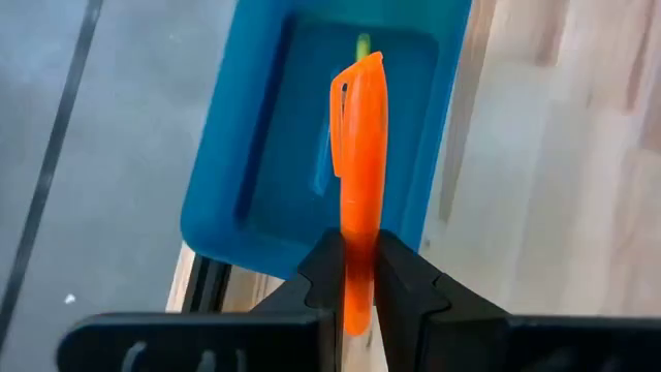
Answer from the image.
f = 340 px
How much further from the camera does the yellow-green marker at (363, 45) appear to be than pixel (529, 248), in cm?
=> approx. 3.8 cm
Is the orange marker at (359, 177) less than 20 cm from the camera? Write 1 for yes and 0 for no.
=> 1
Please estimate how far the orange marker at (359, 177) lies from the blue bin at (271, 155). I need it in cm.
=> approx. 17.3 cm
